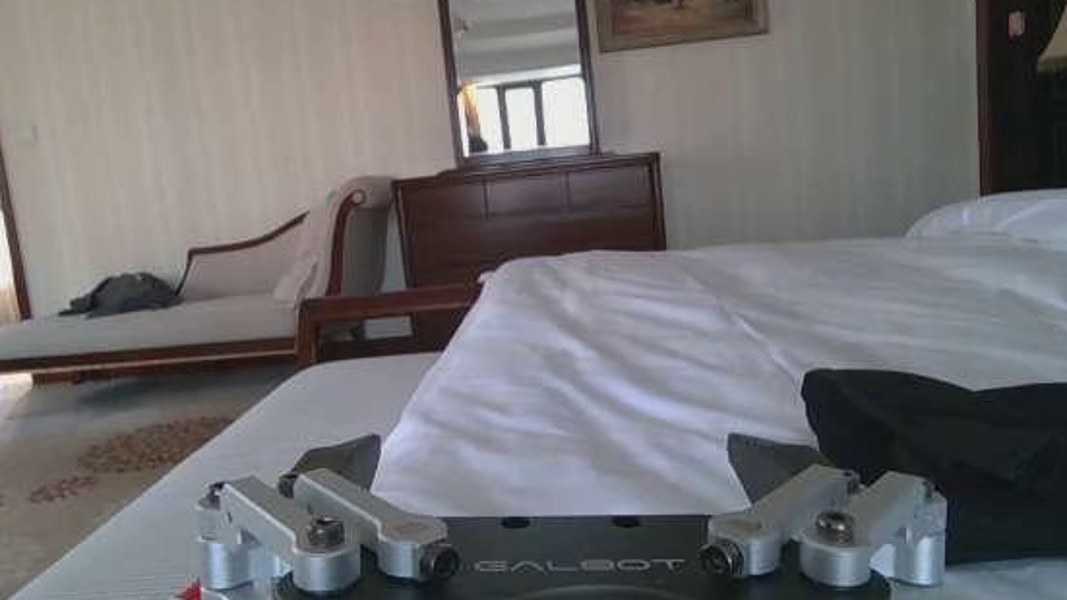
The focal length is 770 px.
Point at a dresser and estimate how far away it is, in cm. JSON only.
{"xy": [465, 217], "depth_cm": 336.0}
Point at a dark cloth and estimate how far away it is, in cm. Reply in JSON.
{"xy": [126, 293], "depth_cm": 360.5}
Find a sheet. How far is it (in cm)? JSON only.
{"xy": [591, 390], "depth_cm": 73.9}
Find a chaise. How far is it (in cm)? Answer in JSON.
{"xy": [246, 275], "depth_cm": 382.4}
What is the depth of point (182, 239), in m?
3.932
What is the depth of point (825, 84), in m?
3.650
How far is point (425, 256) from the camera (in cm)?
338.9
